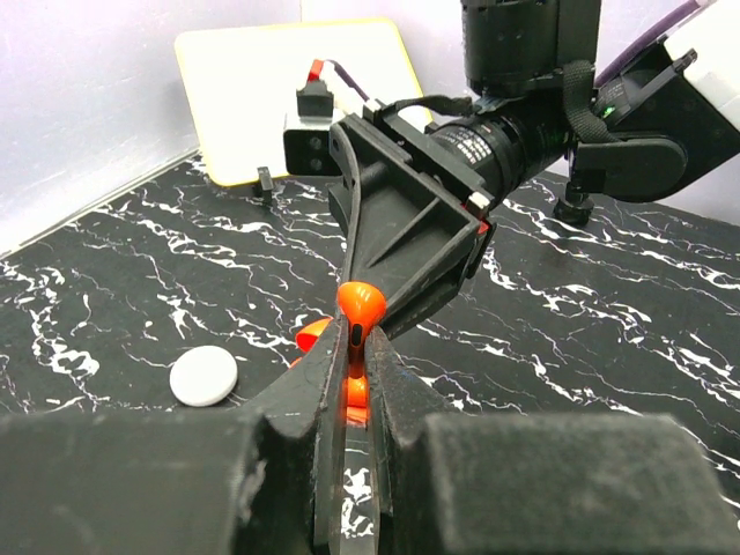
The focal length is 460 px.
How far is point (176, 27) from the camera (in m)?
0.569
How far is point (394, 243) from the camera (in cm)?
21.5
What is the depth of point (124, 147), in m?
0.565
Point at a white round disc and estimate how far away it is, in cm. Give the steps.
Pixel: (204, 375)
Endpoints: (170, 376), (236, 376)
Span in pixels = 236 - 170 = 66 px
Actual span: about 4.8 cm
Depth = focal length * actual span / span in pixels = 460 * 4.8 / 66 = 33.5 cm
